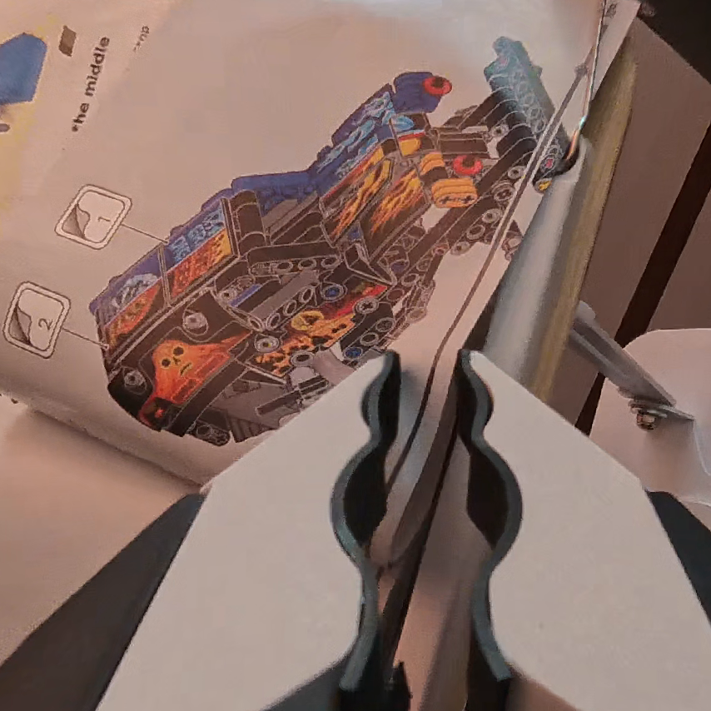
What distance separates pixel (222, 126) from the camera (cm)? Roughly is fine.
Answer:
~19 centimeters.
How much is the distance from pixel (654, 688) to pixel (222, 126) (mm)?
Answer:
~171 millimeters.
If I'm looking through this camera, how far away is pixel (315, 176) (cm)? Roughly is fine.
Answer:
~18 centimeters.
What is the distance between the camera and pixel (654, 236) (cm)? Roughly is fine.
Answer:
~37 centimeters.
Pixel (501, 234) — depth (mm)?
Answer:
~156 millimeters.
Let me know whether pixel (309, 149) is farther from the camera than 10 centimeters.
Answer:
Yes.
